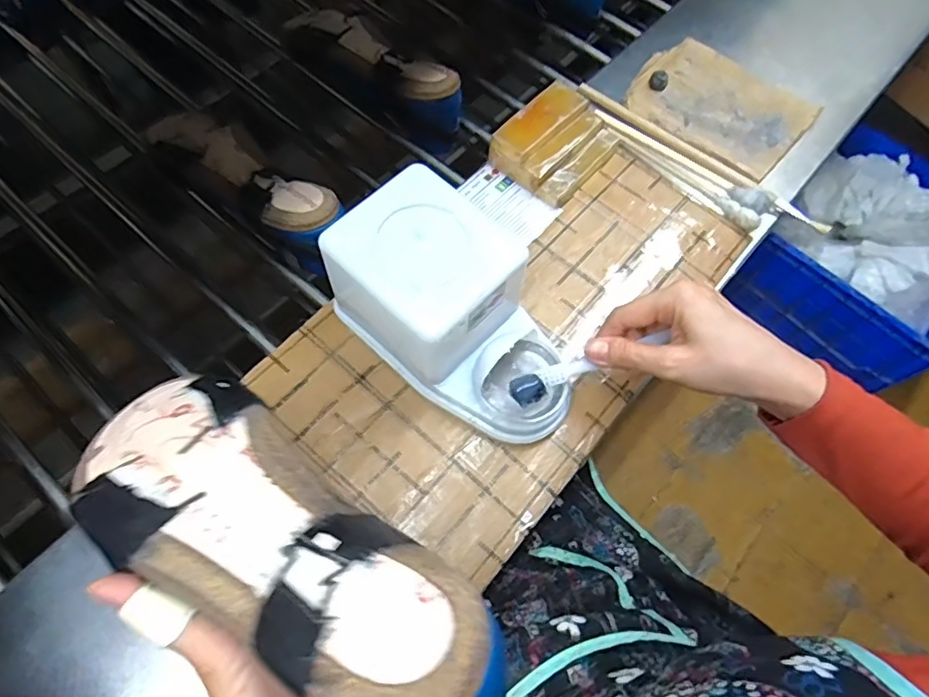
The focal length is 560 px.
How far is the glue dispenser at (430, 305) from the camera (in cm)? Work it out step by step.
Opposite edges: (346, 213), (567, 414)
Physical size ≈ 21.0 cm
Apparent size = sqrt((567 - 346)^2 + (414 - 213)^2) = 299 px
Distance = focal length * physical size / apparent size = 560 * 21.0 / 299 = 39.3 cm
